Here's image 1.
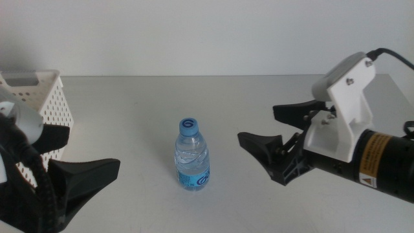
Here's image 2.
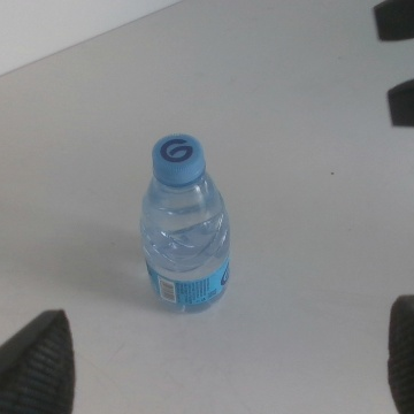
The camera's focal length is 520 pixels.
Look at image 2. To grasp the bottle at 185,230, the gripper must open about 6.2 centimetres.
